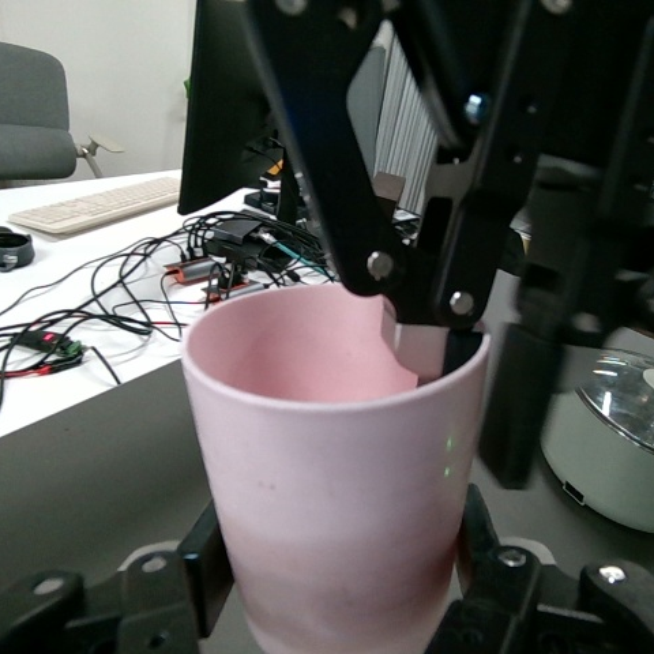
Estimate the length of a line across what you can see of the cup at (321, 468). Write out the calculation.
Real span ≈ 5.4 cm
Endpoints: (206, 468), (469, 468)
Span in the image = 469 - 206 = 263 px
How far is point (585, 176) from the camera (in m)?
0.119
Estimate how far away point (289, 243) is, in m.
1.048
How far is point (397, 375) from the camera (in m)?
0.148
